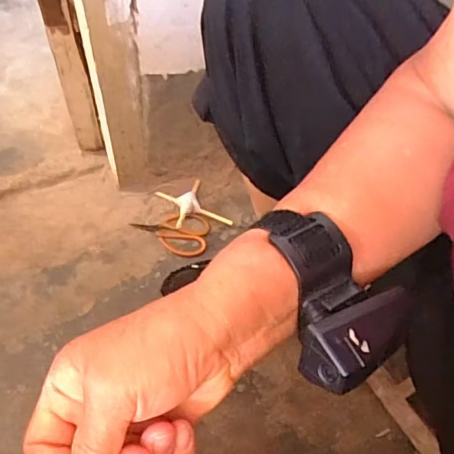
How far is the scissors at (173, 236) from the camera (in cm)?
75.9
